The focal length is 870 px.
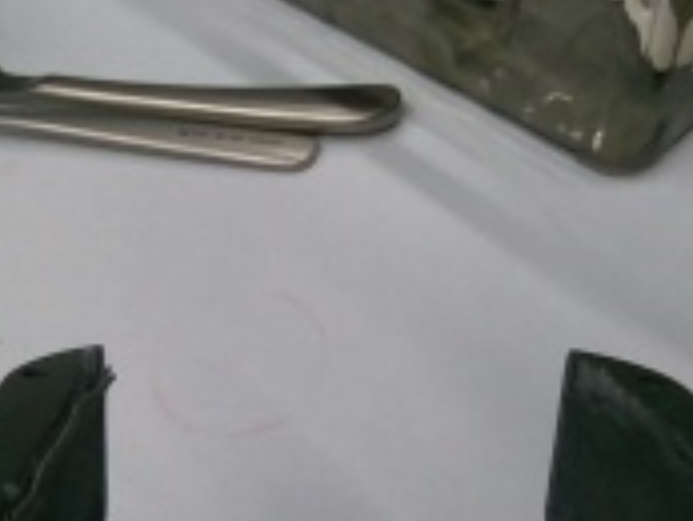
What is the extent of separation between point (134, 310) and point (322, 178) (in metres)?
0.06

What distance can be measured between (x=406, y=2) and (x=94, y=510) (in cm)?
17.6

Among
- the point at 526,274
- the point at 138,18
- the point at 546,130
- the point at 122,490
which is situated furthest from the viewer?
the point at 138,18

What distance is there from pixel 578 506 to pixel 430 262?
0.11 metres

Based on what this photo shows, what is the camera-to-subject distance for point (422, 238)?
20.7cm

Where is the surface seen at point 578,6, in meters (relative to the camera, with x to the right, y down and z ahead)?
(0.047, -0.052, 0.193)

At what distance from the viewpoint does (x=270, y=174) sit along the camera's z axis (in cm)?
22.7

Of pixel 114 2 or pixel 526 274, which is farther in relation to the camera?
pixel 114 2

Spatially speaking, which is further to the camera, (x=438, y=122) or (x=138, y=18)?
(x=138, y=18)

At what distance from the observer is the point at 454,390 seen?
0.586 feet

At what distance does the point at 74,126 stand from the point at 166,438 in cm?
10.8

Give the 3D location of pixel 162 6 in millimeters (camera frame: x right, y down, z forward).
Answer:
(-60, -82, 286)

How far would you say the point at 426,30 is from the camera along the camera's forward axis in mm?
232

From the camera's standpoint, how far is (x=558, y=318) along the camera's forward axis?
0.19 m

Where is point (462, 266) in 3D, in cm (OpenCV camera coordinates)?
(2.5, 0.2, 20.0)

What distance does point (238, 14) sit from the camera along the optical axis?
0.28 meters

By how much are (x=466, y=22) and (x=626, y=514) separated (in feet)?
0.51

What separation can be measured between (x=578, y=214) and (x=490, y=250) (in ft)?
0.07

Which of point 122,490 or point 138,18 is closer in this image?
point 122,490

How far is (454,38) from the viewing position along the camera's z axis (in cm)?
22.6

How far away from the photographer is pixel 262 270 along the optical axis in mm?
206

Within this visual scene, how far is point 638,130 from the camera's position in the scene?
204mm

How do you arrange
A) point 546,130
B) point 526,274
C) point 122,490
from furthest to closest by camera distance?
point 546,130, point 526,274, point 122,490
